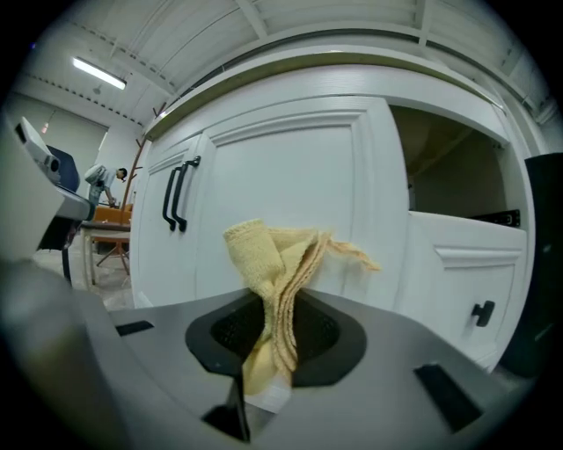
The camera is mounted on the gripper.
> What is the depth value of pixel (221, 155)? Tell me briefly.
Roughly 176 millimetres from the viewpoint.
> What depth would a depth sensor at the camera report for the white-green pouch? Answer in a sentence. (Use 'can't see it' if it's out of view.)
can't see it
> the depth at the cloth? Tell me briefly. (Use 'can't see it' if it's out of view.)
93 millimetres.
